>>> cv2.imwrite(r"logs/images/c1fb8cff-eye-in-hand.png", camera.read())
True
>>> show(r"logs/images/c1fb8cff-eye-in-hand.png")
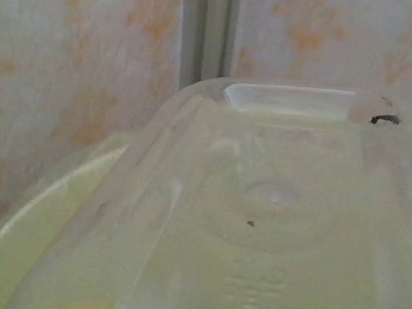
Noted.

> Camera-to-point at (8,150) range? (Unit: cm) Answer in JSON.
{"result_cm": 27.1}
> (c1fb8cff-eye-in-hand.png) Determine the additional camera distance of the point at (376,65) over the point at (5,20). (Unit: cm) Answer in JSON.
{"result_cm": 6.7}
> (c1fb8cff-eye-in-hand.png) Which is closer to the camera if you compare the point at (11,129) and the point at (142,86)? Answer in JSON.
{"result": "point at (11,129)"}
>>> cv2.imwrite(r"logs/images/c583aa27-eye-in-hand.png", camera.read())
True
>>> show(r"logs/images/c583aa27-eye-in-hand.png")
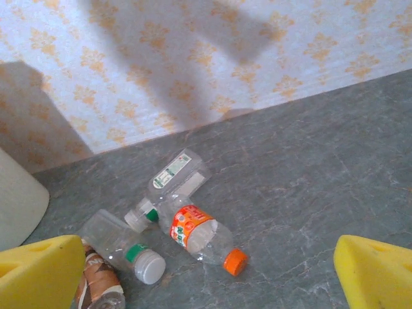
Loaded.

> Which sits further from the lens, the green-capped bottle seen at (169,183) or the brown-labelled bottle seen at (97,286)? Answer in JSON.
{"result": "green-capped bottle"}
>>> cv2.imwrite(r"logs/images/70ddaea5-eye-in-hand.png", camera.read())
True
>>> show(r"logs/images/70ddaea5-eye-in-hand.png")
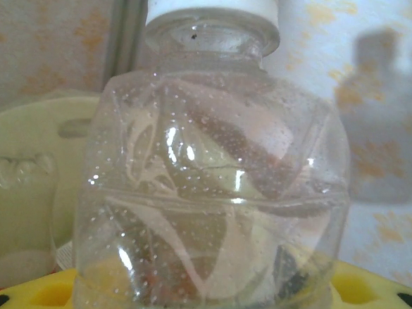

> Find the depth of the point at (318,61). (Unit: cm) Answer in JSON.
{"result_cm": 31.2}
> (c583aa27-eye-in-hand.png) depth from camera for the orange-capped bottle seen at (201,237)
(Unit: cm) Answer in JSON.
{"result_cm": 33.6}
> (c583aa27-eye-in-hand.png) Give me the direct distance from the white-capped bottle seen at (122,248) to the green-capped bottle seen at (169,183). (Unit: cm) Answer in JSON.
{"result_cm": 11.9}
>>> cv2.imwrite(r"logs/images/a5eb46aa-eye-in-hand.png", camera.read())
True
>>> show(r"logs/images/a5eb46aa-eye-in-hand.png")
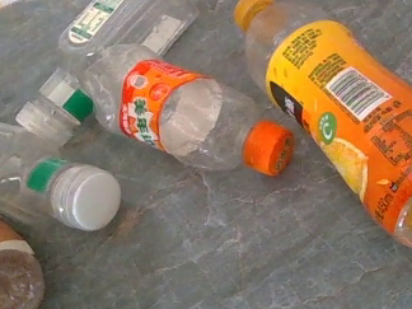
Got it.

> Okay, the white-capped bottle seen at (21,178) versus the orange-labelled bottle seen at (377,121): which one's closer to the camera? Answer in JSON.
{"result": "orange-labelled bottle"}
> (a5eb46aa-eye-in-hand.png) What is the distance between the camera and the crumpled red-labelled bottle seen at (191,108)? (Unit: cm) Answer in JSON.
{"result_cm": 30.5}
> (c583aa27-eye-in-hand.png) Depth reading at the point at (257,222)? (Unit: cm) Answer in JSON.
{"result_cm": 37.5}
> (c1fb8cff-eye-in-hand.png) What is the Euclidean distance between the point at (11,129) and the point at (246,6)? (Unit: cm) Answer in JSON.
{"result_cm": 19.2}
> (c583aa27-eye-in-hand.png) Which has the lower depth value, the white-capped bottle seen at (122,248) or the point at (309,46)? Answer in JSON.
{"result": "white-capped bottle seen at (122,248)"}
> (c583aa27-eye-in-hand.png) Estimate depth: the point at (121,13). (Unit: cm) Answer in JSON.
{"result_cm": 44.2}
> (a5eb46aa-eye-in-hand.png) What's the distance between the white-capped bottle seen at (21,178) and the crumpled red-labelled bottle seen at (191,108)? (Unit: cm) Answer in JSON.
{"result_cm": 12.4}
